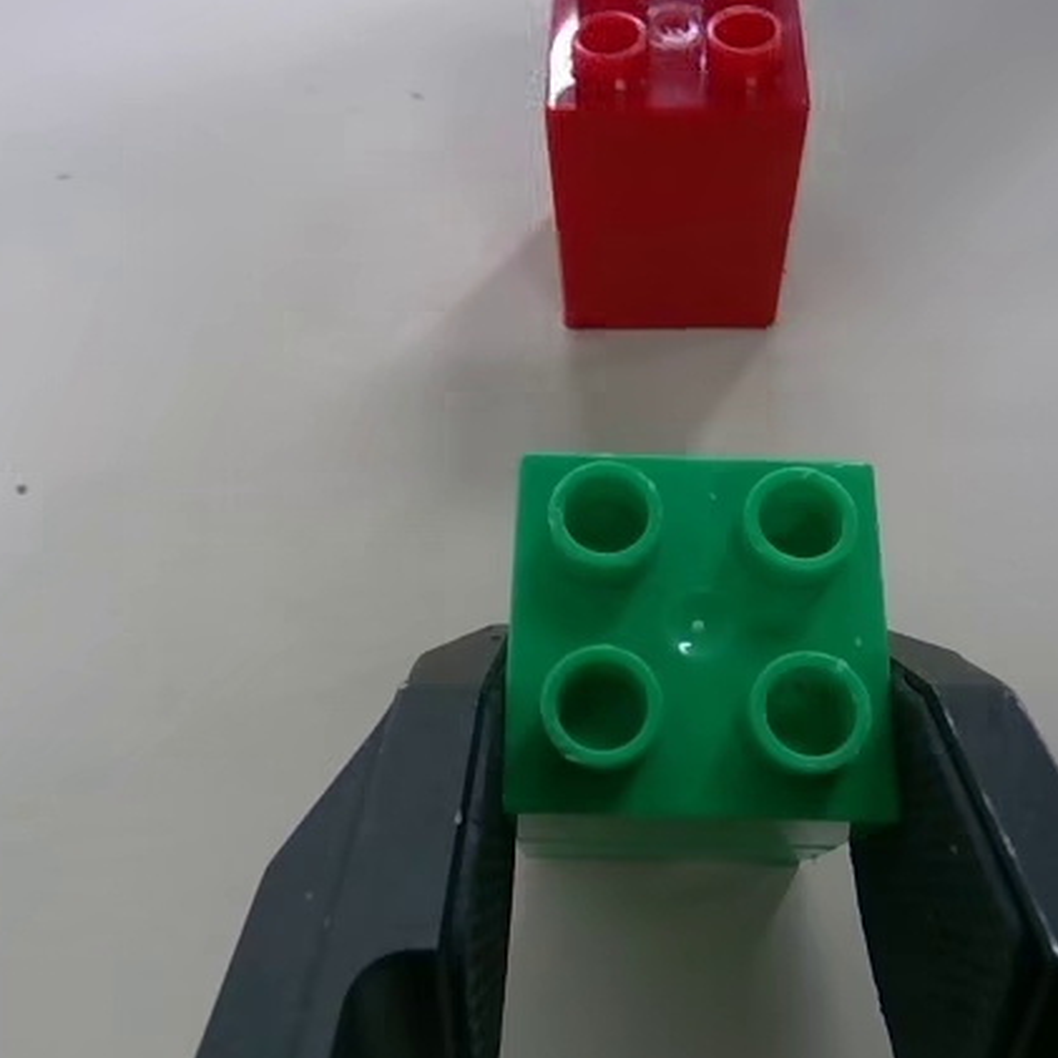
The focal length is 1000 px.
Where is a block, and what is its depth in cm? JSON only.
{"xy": [674, 104], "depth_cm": 12.1}
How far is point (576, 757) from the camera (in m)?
0.075
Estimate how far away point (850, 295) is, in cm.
15.1
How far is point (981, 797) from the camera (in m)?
0.069
